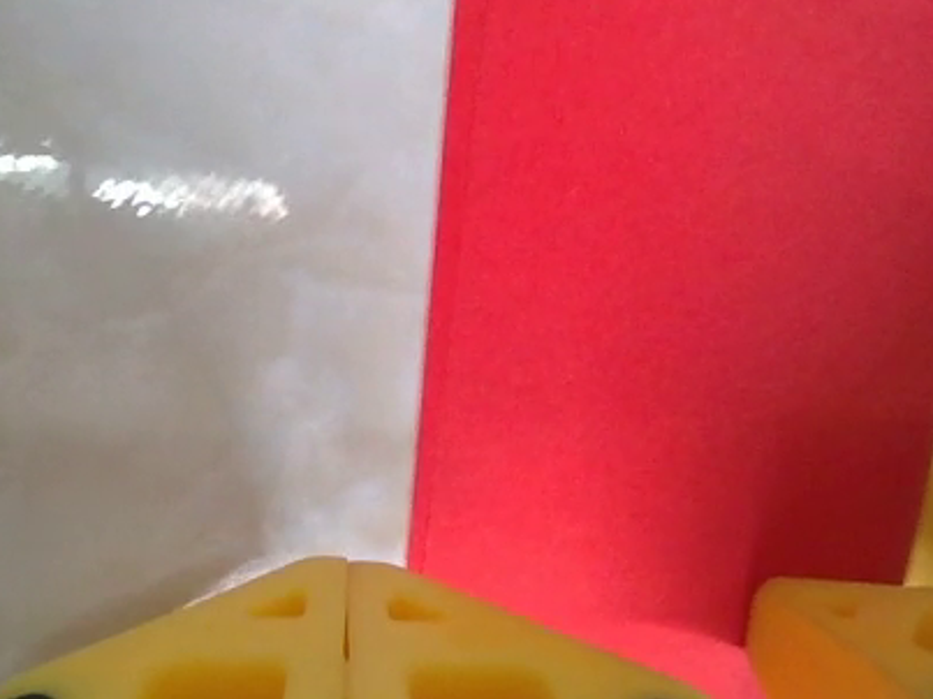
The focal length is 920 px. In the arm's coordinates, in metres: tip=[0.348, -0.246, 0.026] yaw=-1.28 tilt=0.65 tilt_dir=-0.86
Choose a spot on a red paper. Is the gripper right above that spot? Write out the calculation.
Red paper: at (737, 56)
Going straight down, the gripper lands at: (291, 555)
Offset right in the picture ~ 0.057 m
Offset up in the picture ~ 0.056 m
Picture right, in the arm's axes = (cos(yaw), sin(yaw)) = (cos(-1.28), sin(-1.28)) = (0.287, -0.958)
Picture up, in the arm's axes = (-sin(yaw), cos(yaw)) = (0.958, 0.287)
Move = offset right * picture right + offset up * picture up = 0.057 * (0.287, -0.958) + 0.056 * (0.958, 0.287) = (0.070, -0.039) m
Target = tip + move = (0.348, -0.246) + (0.070, -0.039) = (0.418, -0.285) m
Length of the move = sqrt(0.070**2 + (-0.039)**2) = 0.080 m
Lined up (within 0.02 m)? 0.080 >= 0.02, so no
